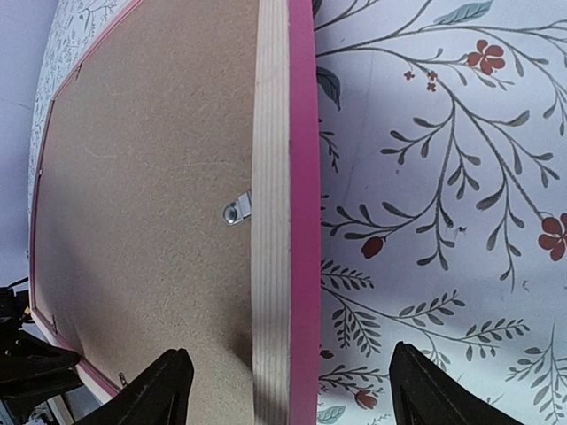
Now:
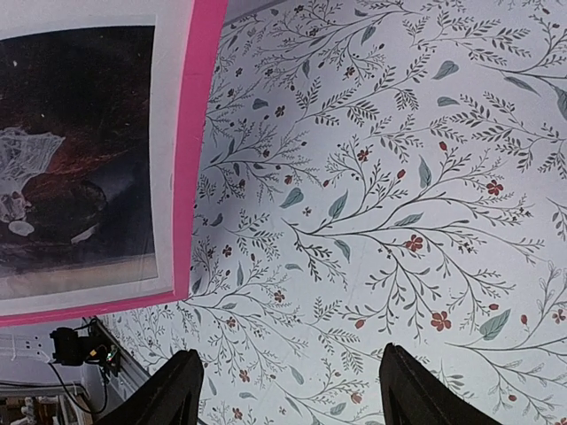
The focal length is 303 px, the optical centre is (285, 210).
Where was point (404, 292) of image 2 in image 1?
[476, 168]
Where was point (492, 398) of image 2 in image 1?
out of view
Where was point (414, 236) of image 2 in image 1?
[483, 44]
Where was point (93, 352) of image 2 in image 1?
[27, 310]
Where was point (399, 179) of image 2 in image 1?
out of view
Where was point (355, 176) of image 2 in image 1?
out of view
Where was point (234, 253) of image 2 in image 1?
hidden
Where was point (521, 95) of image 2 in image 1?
out of view
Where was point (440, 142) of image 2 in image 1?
out of view
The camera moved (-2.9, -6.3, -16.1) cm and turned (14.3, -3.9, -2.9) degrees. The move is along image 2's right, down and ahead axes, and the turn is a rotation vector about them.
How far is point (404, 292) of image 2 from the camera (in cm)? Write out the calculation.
In image 1: (476, 168)
Lens distortion: too large to triangulate
Estimated depth ≈ 25.6 cm
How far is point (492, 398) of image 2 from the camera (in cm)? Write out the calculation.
In image 1: out of view, so can't triangulate
Estimated depth ≈ 18.4 cm
